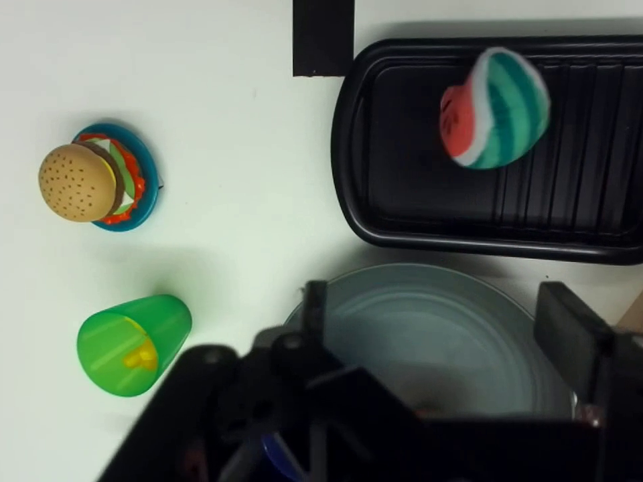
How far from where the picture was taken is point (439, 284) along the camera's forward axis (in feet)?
1.288

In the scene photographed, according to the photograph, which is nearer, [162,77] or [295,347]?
[295,347]

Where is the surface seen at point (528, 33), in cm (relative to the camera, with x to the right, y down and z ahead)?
(15.0, -15.0, 35.2)

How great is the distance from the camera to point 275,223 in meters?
0.442

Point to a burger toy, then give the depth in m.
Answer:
(88, 181), 0.409 m

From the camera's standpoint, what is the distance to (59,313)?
1.754ft

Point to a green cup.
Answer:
[134, 345]

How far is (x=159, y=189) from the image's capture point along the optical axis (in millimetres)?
465

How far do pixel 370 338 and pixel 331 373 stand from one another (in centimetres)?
34.2

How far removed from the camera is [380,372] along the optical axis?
1.450ft

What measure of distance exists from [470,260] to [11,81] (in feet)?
1.504

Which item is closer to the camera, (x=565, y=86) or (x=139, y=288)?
(x=565, y=86)

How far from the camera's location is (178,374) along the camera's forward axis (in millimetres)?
107

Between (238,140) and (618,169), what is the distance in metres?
0.304

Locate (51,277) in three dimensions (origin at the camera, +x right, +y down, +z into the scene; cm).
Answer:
(-28.3, 3.9, 52.6)

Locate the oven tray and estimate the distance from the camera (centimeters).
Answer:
(429, 195), 39.8 centimeters

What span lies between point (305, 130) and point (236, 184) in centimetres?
8.0

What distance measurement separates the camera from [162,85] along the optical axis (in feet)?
1.440

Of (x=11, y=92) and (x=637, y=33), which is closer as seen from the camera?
(x=637, y=33)

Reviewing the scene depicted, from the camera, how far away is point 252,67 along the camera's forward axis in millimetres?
414
